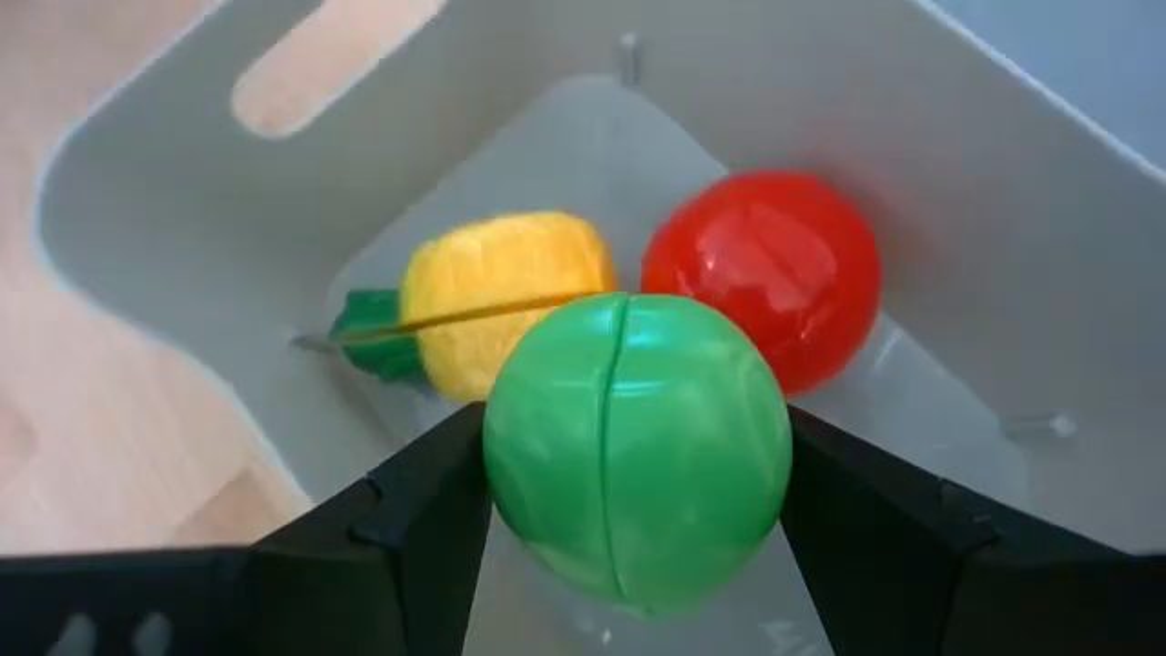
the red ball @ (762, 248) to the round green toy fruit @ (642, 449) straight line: 0.06 meters.
